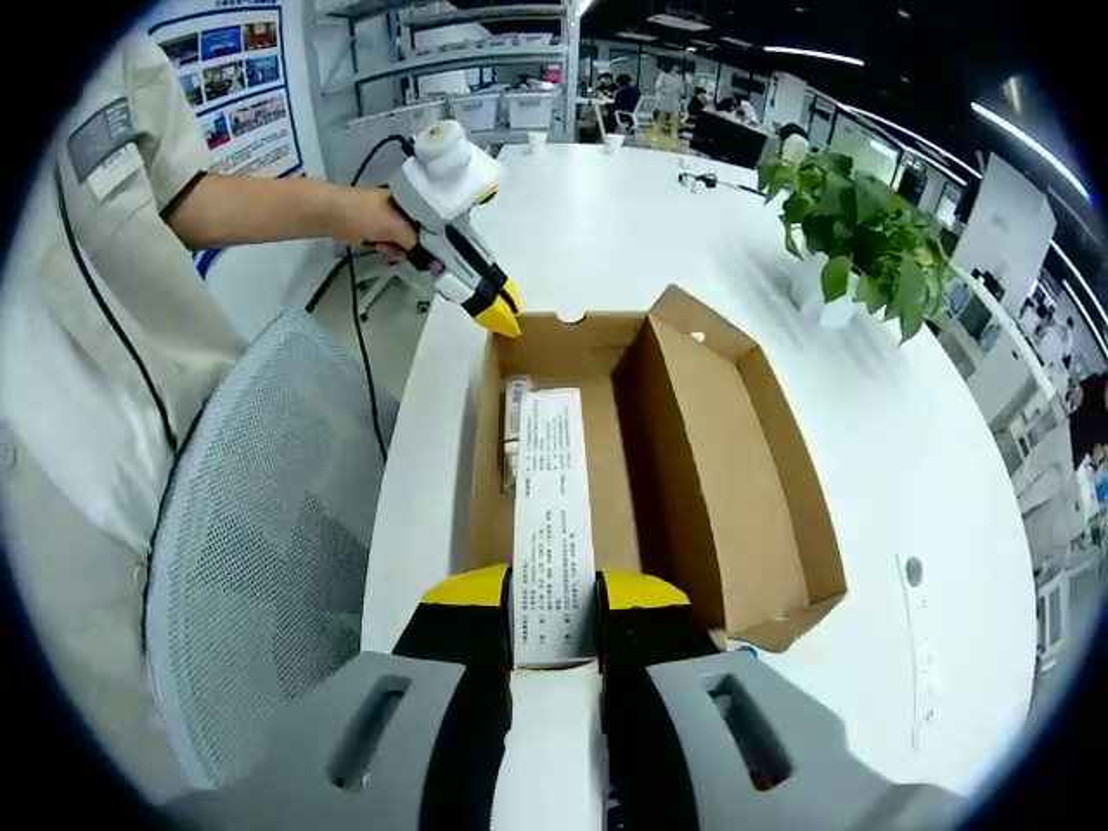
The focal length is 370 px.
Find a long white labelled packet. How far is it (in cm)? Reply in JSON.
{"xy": [554, 520], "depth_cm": 12.1}
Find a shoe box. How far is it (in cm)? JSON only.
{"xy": [693, 470], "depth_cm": 24.5}
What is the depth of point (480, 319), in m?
0.312
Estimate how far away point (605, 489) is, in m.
0.325
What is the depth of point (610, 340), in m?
0.364
